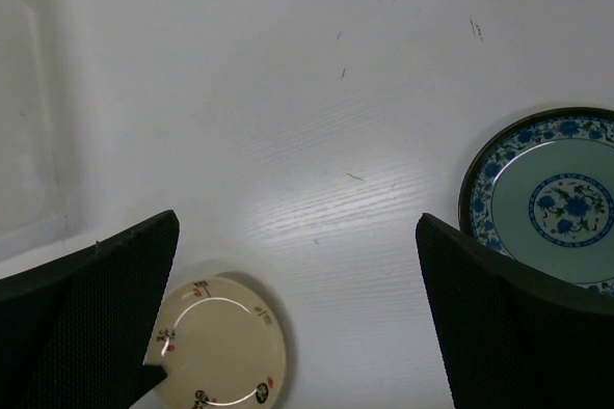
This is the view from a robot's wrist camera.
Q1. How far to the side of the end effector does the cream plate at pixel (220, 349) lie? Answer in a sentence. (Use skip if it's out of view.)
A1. Centering the tool tip on the cream plate at pixel (220, 349) calls for a sideways translation of 89mm to the left.

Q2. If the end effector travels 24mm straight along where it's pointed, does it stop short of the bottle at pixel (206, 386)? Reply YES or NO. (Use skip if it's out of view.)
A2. skip

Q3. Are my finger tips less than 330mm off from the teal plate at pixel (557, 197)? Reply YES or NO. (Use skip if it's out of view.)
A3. YES

